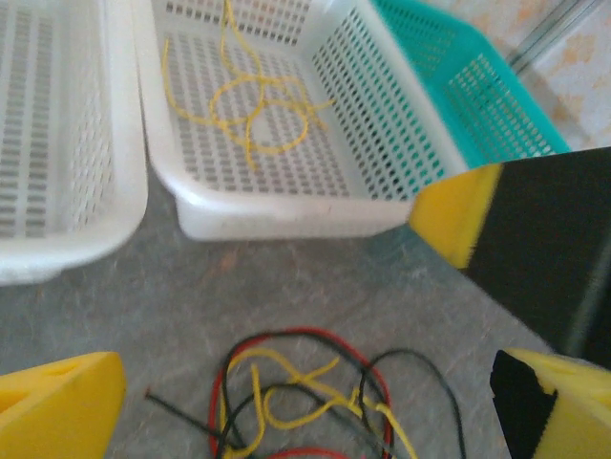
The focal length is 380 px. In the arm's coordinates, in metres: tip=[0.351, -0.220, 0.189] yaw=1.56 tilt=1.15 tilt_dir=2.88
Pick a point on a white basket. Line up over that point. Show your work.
White basket: at (73, 167)
Spot straight below the gripper: (167, 447)
Offset right in the image: about -0.103 m
Offset up in the image: about 0.161 m
Image right, in the arm's axes = (cos(yaw), sin(yaw)) = (cos(1.56), sin(1.56)) = (0.011, 1.000)
Image up, in the arm's axes = (-sin(yaw), cos(yaw)) = (-1.000, 0.011)
Move = offset right * image right + offset up * image up = -0.103 * (0.011, 1.000) + 0.161 * (-1.000, 0.011) = (-0.162, -0.101) m
Goal = tip + move = (0.351, -0.220) + (-0.162, -0.101) = (0.189, -0.321) m
Distance to move = sqrt((-0.162)^2 + (-0.101)^2) = 0.191 m
Lined up to begin with (within 0.02 m)? 0.191 >= 0.02, so no
